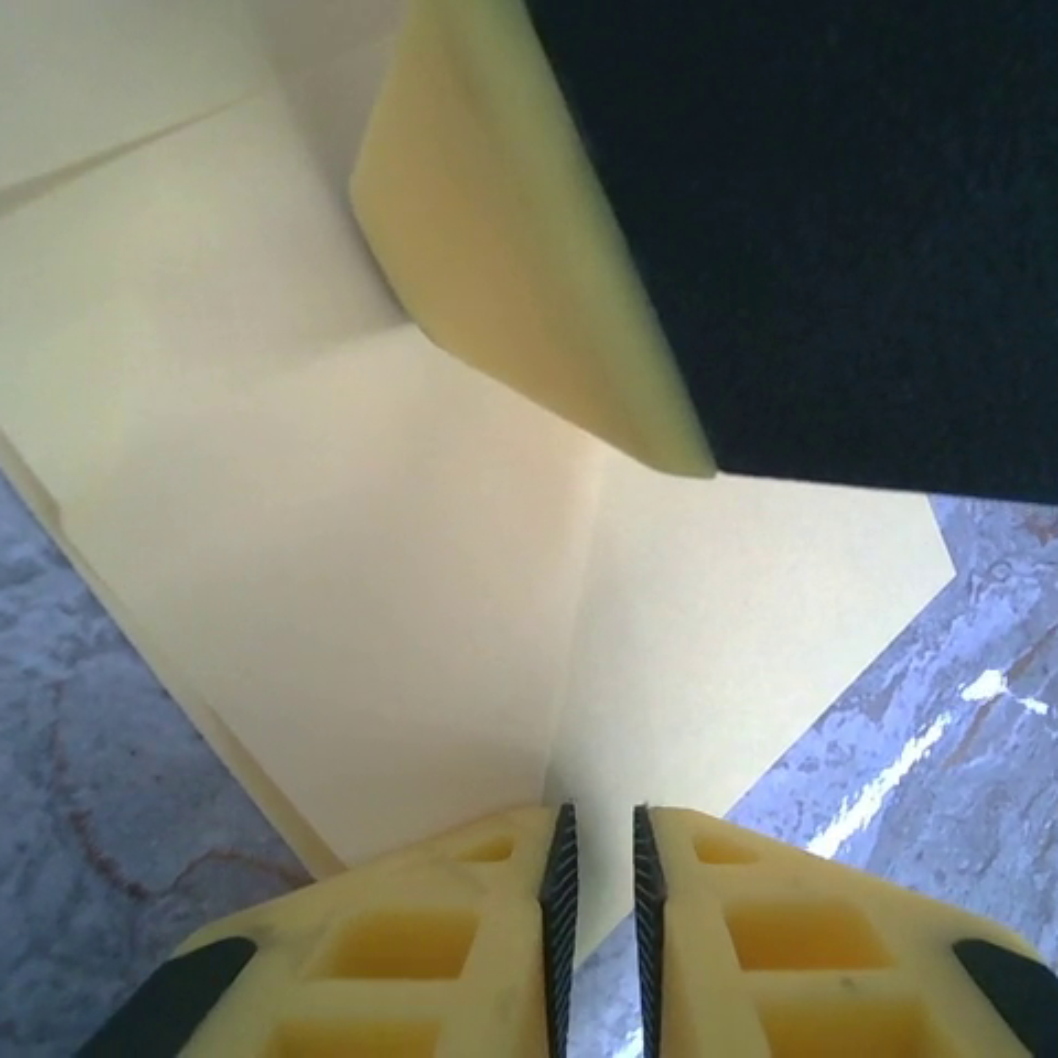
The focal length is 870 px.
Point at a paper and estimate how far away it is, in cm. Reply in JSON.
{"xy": [419, 605], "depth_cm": 8.6}
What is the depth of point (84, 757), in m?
0.071
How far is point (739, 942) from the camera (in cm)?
6.7
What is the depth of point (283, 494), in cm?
7.9
